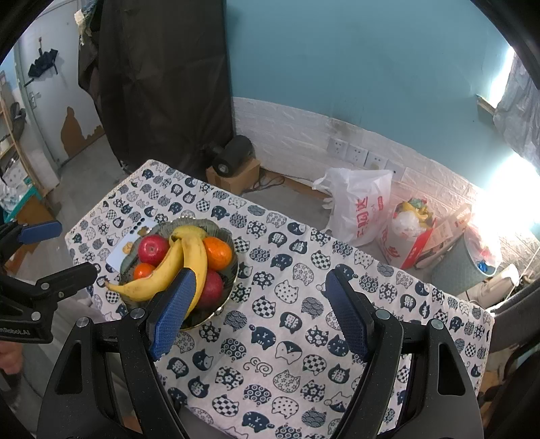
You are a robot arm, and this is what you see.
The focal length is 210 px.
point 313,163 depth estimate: 36.1 in
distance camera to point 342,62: 21.2 in
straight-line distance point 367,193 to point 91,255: 35.5 in
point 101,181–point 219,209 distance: 57.7 in
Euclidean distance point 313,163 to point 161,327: 37.1 in
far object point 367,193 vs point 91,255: point 367,193
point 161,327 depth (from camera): 2.7 in
